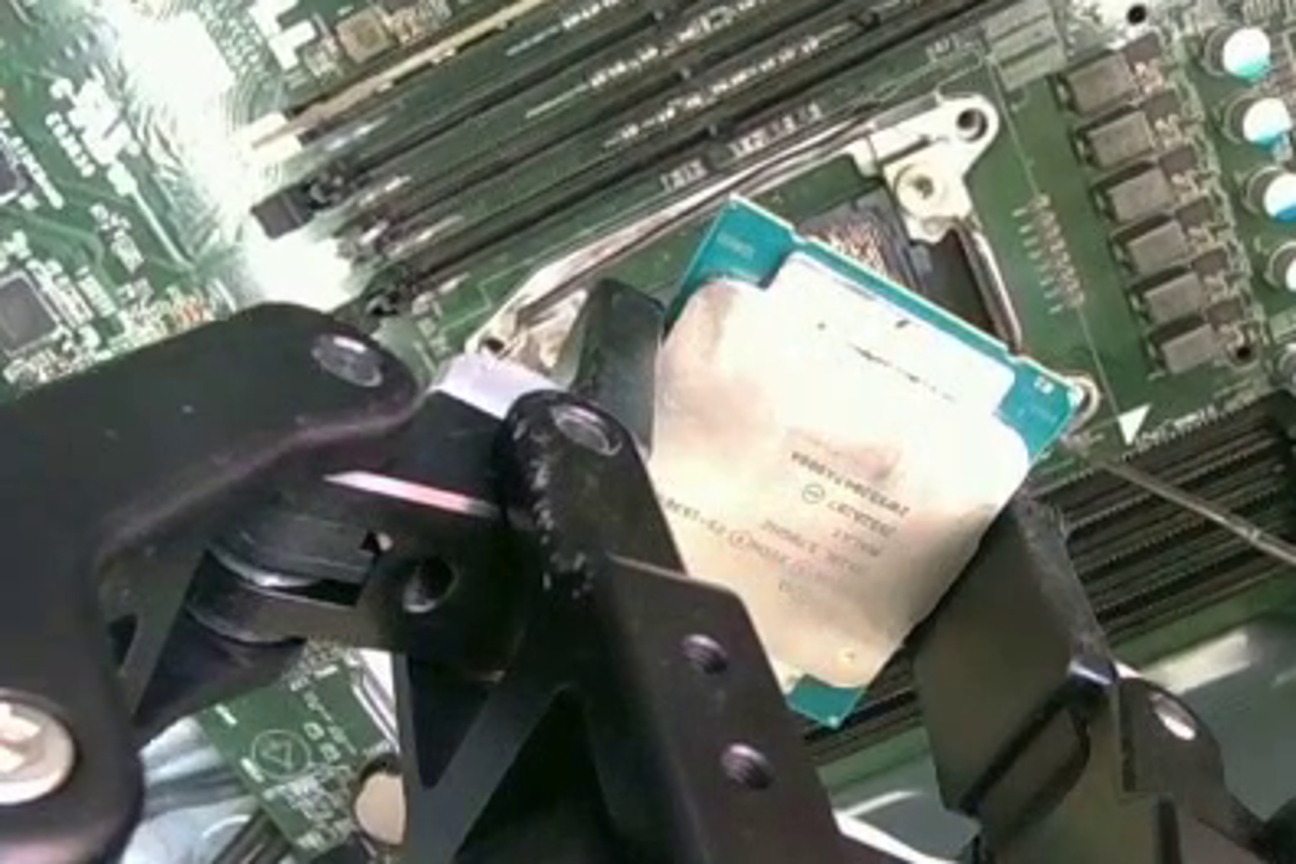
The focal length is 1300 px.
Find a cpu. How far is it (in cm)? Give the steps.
Location: (832, 482)
Edge pixels: (668, 328), (965, 564)
Span in the image = sqrt((965 - 668)^2 + (564 - 328)^2) = 379 px
True span: about 4.4 cm
Distance from the camera = focal length * true span / span in the image = 1300 * 4.4 / 379 = 15.1 cm
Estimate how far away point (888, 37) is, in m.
0.218
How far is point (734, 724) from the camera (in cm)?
8.4
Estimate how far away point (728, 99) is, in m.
0.221
